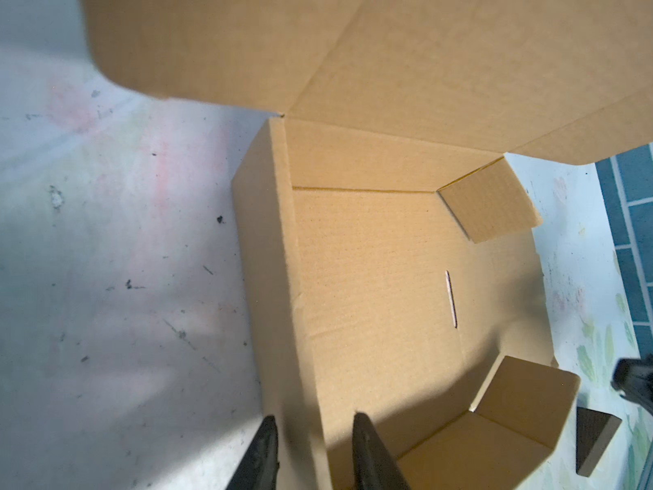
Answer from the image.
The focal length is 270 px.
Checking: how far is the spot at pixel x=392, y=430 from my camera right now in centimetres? About 15.1 centimetres.
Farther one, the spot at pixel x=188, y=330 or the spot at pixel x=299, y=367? The spot at pixel x=188, y=330.
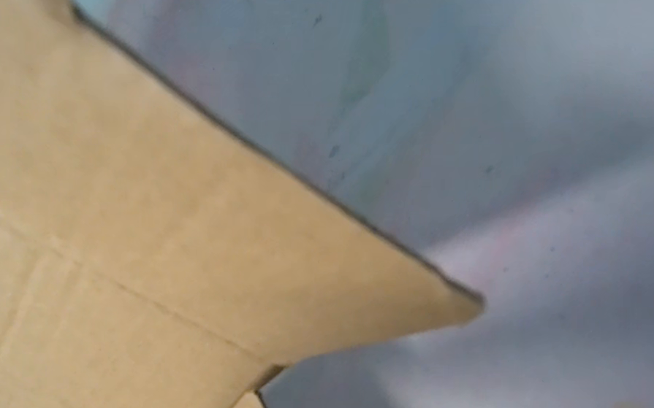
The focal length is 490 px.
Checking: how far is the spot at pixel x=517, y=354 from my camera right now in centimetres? About 9.1 centimetres.
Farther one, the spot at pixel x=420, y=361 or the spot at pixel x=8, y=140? The spot at pixel x=420, y=361.
